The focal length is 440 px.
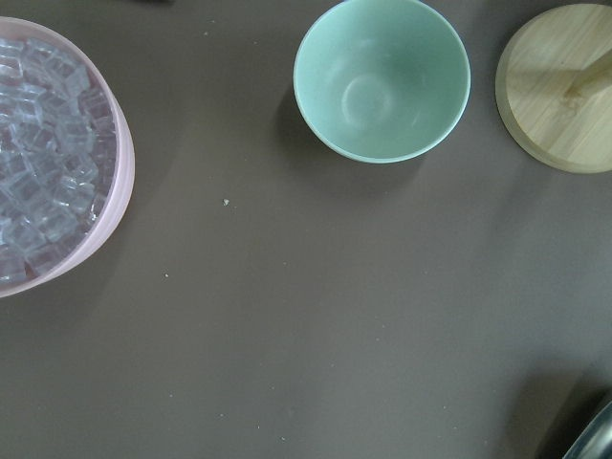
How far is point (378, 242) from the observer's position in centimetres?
38.4

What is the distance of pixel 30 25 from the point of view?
30.9 cm

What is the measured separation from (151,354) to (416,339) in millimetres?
227

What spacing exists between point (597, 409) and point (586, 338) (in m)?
0.059

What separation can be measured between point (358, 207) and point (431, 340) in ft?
0.427

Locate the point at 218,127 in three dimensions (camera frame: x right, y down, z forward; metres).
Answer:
(-0.080, -0.090, 0.397)

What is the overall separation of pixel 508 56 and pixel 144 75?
0.324 meters

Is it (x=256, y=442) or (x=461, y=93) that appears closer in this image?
(x=461, y=93)

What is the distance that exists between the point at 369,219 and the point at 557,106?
7.36 inches

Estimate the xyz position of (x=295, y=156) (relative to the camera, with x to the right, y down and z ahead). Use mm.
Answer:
(-11, -64, 393)

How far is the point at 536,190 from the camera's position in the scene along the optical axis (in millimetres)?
384

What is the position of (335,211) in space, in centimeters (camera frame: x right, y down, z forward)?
(2.5, -1.4, 38.7)

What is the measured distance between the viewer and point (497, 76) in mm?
391

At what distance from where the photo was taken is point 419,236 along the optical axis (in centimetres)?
38.3

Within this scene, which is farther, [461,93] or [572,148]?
[572,148]

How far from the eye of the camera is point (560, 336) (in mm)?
373

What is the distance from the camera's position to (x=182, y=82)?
15.82 inches

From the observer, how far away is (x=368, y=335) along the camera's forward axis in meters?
0.377

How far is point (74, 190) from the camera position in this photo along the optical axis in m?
0.343

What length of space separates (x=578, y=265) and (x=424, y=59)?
0.218 m

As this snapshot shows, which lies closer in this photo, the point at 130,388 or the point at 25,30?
the point at 25,30
